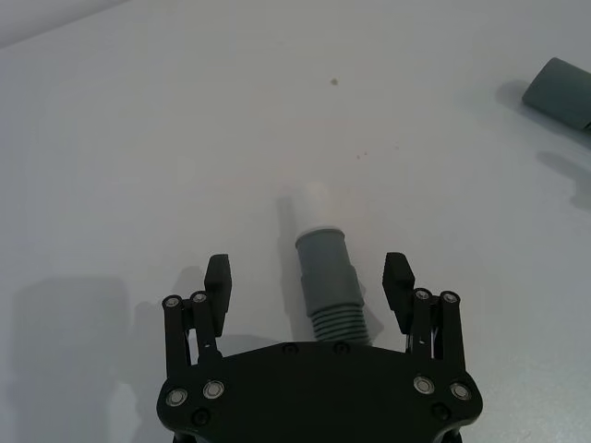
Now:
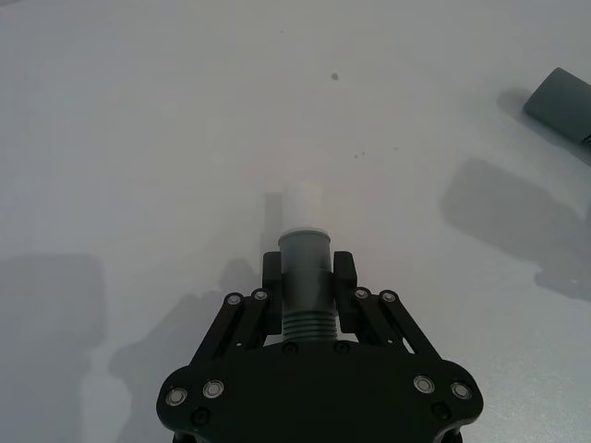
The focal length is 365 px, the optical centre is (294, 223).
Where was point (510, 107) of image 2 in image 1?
[508, 99]
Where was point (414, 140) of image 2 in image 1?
[414, 138]
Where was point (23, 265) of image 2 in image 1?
[47, 279]
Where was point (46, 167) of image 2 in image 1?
[65, 186]
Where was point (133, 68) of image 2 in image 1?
[141, 88]
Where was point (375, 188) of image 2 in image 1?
[378, 187]
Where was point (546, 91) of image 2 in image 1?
[543, 81]
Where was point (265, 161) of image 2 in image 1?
[270, 167]
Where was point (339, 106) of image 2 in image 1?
[339, 110]
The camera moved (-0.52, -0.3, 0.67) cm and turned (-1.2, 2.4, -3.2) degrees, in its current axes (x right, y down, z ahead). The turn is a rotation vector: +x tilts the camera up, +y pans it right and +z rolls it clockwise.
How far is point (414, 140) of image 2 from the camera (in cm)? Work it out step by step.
In image 1: (414, 138)
Lens distortion: small
Without the rotation = (414, 138) rotated by (1.2, -2.4, 3.2) degrees = (403, 137)
Parallax in x = 403 - 414 = -11 px
Pixels from centre = 403 - 294 = 109 px
Depth = (focal length × move right - pixels from centre × move ahead) / parallax = (365 × (-0.52) - 109 × 0.67) / (-11) = (-189.8 - 73.03) / (-11) = -262.83 / (-11) = 23.9 cm
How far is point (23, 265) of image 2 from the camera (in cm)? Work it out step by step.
In image 1: (47, 279)
Lens distortion: small
Without the rotation = (47, 279) rotated by (1.2, -2.4, 3.2) degrees = (22, 258)
Parallax in y = 258 - 265 = -7 px, too small to triangulate
Estimated depth ≈ 19.5 cm
